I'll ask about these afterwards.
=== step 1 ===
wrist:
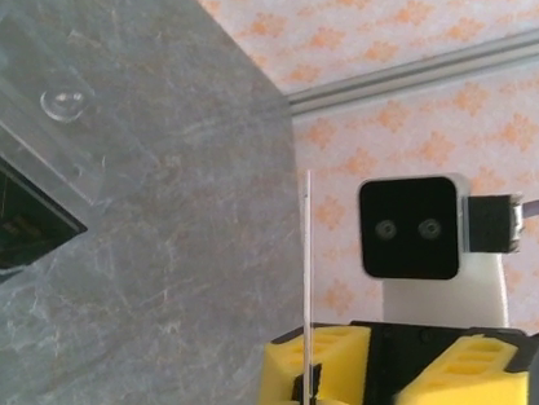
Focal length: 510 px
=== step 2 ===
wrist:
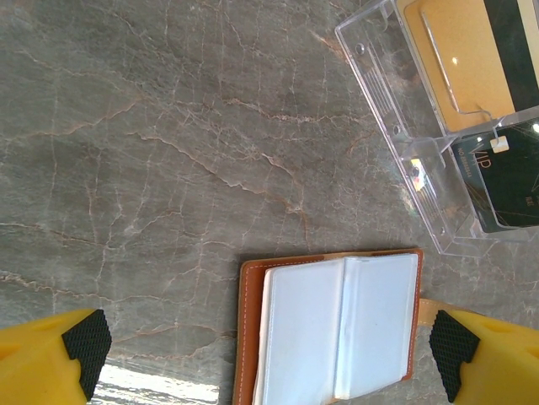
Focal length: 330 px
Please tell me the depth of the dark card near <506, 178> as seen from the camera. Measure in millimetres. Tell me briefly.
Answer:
Roughly 226 mm.
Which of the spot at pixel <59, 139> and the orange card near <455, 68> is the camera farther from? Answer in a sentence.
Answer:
I think the orange card near <455, 68>.
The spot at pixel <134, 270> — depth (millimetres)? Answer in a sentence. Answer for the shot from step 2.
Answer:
The depth is 156 mm.
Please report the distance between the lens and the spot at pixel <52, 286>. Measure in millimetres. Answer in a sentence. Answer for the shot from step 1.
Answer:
That's 333 mm.
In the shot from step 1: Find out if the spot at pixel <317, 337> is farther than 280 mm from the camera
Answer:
No
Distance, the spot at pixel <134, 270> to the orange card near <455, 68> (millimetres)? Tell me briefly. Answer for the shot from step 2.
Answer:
Around 209 mm, point to point.
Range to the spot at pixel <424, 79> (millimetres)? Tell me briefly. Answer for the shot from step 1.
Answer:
812 mm.
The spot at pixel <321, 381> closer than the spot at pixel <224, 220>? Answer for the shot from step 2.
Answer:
No
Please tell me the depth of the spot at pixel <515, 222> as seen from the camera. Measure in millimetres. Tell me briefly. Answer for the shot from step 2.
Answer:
Roughly 242 mm from the viewpoint.
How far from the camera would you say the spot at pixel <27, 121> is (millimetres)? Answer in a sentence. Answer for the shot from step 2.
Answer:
It's 130 mm away.
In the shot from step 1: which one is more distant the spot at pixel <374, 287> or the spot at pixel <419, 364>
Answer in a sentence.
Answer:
The spot at pixel <374, 287> is further.
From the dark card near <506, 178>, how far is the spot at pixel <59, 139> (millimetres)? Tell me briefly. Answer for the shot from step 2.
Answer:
Roughly 267 mm.
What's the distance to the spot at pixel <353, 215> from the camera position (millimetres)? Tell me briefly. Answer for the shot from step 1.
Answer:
About 828 mm from the camera.
